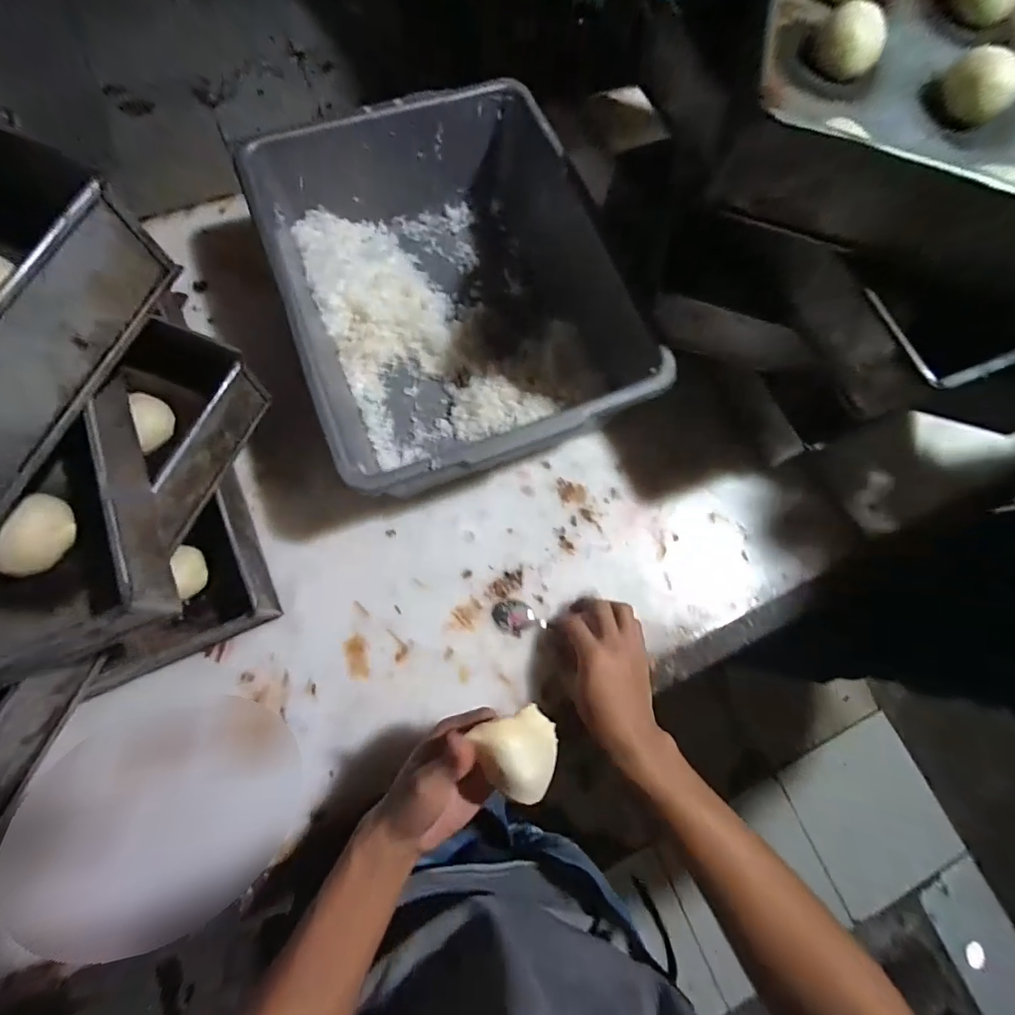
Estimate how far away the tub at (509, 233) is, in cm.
48.4
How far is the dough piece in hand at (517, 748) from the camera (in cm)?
32.0
